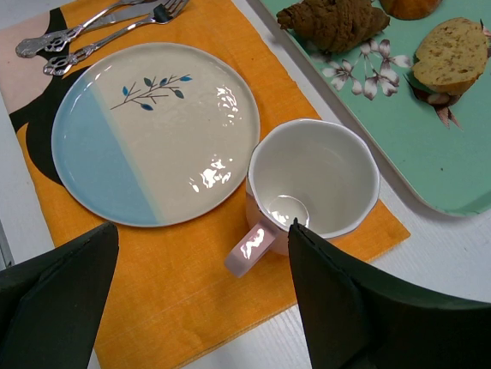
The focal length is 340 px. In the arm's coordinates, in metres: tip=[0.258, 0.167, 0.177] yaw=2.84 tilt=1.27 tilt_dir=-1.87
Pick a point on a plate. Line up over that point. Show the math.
Plate: at (154, 137)
Spot straight below the gripper: (209, 279)
Gap right in the picture ≈ -0.058 m
Gap up in the picture ≈ 0.139 m
Picture right, in the arm's axes = (cos(yaw), sin(yaw)) = (cos(2.84), sin(2.84)) = (-0.955, 0.297)
Picture up, in the arm's axes = (-sin(yaw), cos(yaw)) = (-0.297, -0.955)
Move = gap right × picture right + gap up × picture up = -0.058 × (-0.955, 0.297) + 0.139 × (-0.297, -0.955) = (0.014, -0.150) m
New position = tip + move = (0.258, 0.167) + (0.014, -0.150) = (0.272, 0.017) m
Length of the move = √(0.014² + (-0.150)²) = 0.151 m
Lined up to begin with (within 0.02 m)? 0.151 ≥ 0.02, so no
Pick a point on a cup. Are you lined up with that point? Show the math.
Cup: at (313, 172)
Spot straight below the gripper: (209, 279)
Gap right in the picture ≈ 0.082 m
Gap up in the picture ≈ 0.075 m
Picture right, in the arm's axes = (cos(yaw), sin(yaw)) = (cos(2.84), sin(2.84)) = (-0.955, 0.297)
Picture up, in the arm's axes = (-sin(yaw), cos(yaw)) = (-0.297, -0.955)
Move = gap right × picture right + gap up × picture up = 0.082 × (-0.955, 0.297) + 0.075 × (-0.297, -0.955) = (-0.101, -0.047) m
New position = tip + move = (0.258, 0.167) + (-0.101, -0.047) = (0.157, 0.120) m
Length of the move = √((-0.101)² + (-0.047)²) = 0.111 m
Lined up (within 0.02 m)? 0.111 ≥ 0.02, so no
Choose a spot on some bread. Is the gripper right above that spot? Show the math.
Bread: at (452, 55)
Spot straight below the gripper: (209, 279)
Gap right in the picture ≈ 0.246 m
Gap up in the picture ≈ 0.220 m
Picture right, in the arm's axes = (cos(yaw), sin(yaw)) = (cos(2.84), sin(2.84)) = (-0.955, 0.297)
Picture up, in the arm's axes = (-sin(yaw), cos(yaw)) = (-0.297, -0.955)
Move = gap right × picture right + gap up × picture up = 0.246 × (-0.955, 0.297) + 0.220 × (-0.297, -0.955) = (-0.300, -0.137) m
New position = tip + move = (0.258, 0.167) + (-0.300, -0.137) = (-0.042, 0.030) m
Length of the move = √((-0.300)² + (-0.137)²) = 0.330 m
Lined up (within 0.02 m)? 0.330 ≥ 0.02, so no
